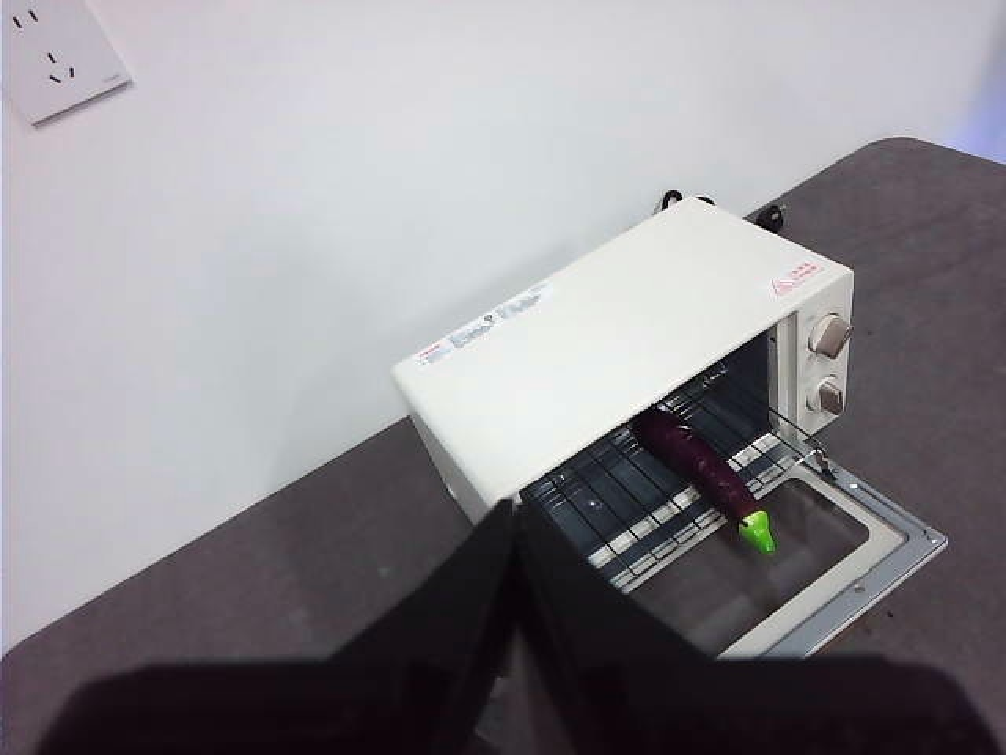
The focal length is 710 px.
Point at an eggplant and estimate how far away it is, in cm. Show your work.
Location: (662, 431)
Opposite edges: (698, 490), (725, 460)
Size in pixels = sqrt((725 - 698)**2 + (490 - 460)**2) = 40 px
True size ~ 3.4 cm
Depth = focal length * true size / size in pixels = 710 * 3.4 / 40 = 60.4 cm
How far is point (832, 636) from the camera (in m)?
0.546
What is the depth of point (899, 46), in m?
1.028
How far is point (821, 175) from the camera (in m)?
1.072
